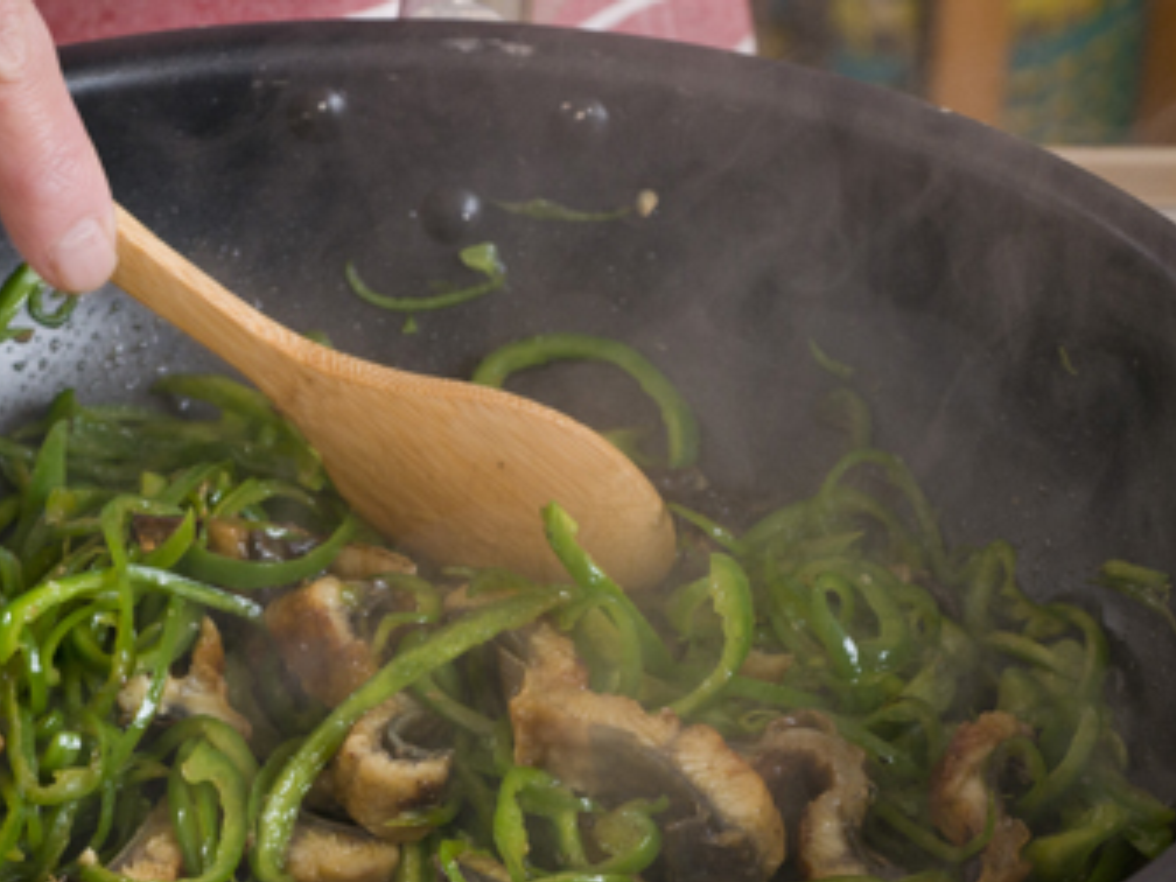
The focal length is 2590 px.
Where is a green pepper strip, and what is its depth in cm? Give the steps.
Pixel: (362, 705)
Opposite edges: (253, 859), (554, 589)
Span in pixels = √((554 - 253)² + (859 - 589)²) = 404 px
True span ≈ 5.9 cm
Depth = focal length · true span / span in pixels = 2590 · 5.9 / 404 = 37.8 cm
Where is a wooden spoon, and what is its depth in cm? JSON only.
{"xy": [407, 432], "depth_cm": 38.9}
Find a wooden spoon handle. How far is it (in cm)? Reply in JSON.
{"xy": [166, 281], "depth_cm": 37.7}
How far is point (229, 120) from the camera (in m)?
0.41
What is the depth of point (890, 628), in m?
0.39
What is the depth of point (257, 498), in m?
0.41
